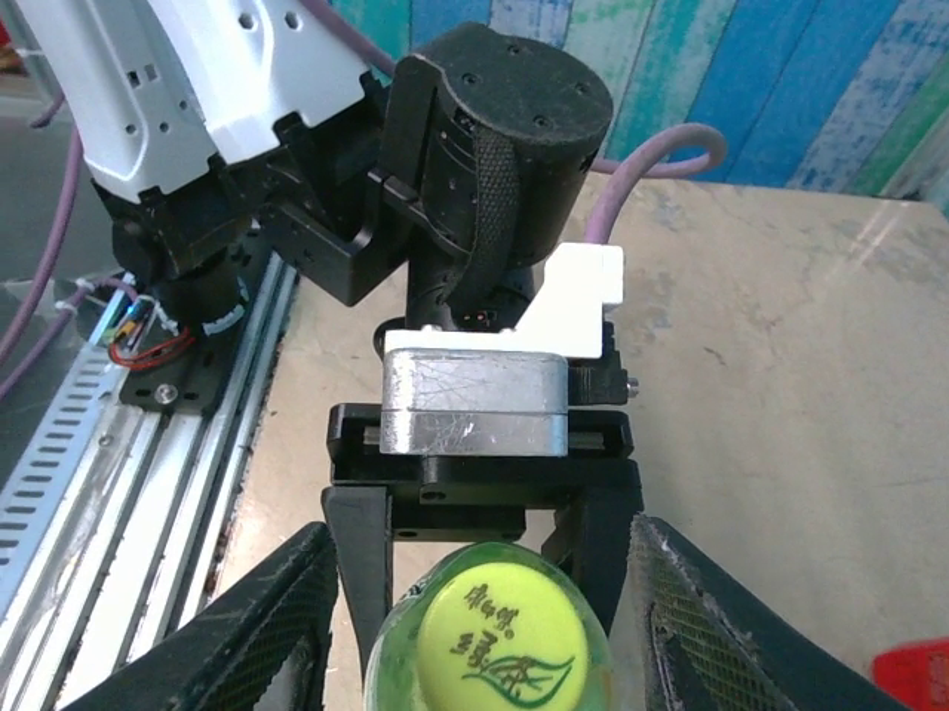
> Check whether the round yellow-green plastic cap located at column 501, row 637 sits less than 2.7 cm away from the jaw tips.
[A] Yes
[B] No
[A]
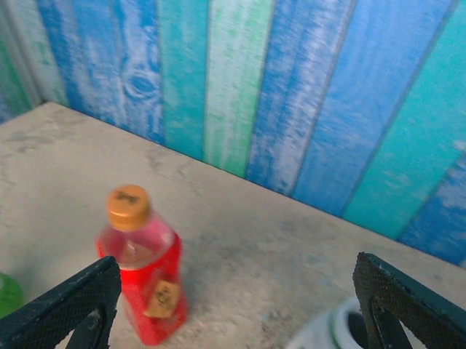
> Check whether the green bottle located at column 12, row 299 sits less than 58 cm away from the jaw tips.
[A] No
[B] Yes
[B]
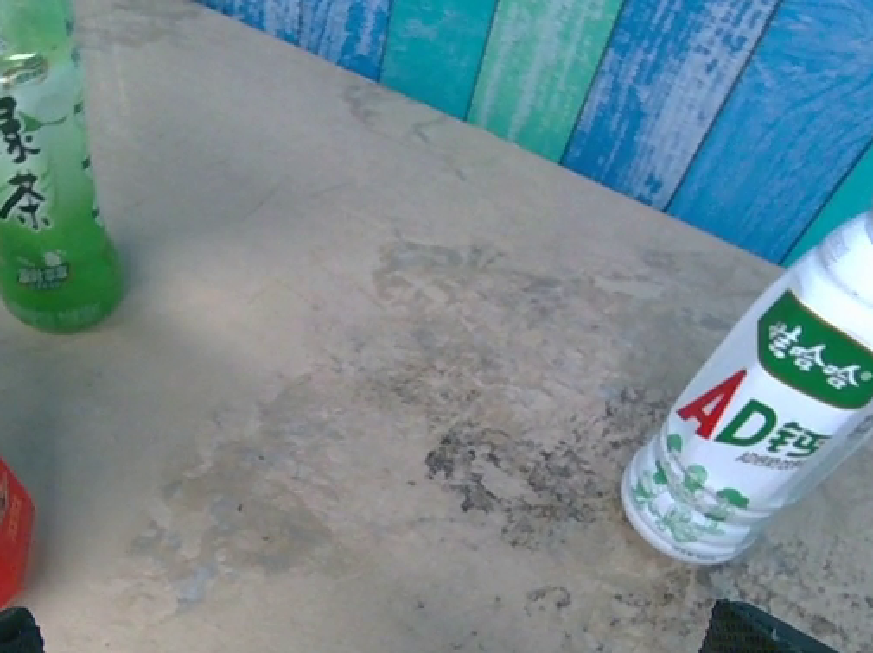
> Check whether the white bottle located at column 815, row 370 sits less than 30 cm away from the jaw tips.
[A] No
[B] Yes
[B]
